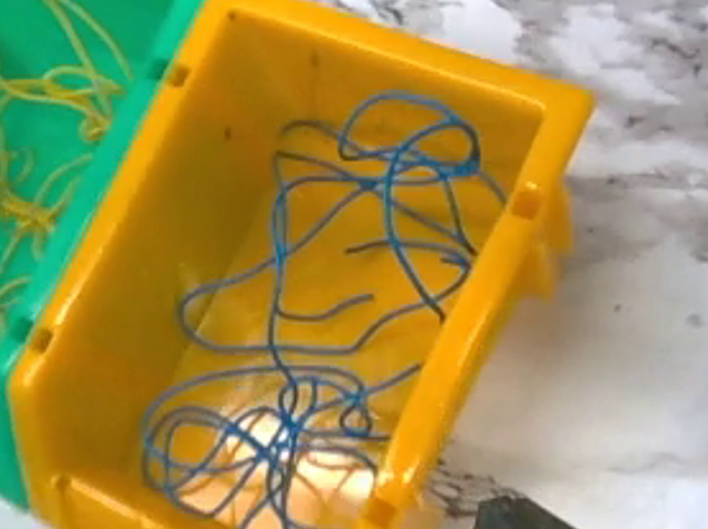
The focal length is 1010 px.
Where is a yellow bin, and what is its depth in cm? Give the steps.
Pixel: (269, 60)
Endpoints: (100, 206), (466, 395)
Span in the image = √((466 - 100)² + (395 - 206)²) = 412 px
True span ≈ 12.0 cm
Depth = focal length · true span / span in the image = 1010 · 12.0 / 412 = 29.4 cm
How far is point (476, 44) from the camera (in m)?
0.358
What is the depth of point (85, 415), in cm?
32.2
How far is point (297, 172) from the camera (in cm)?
36.3
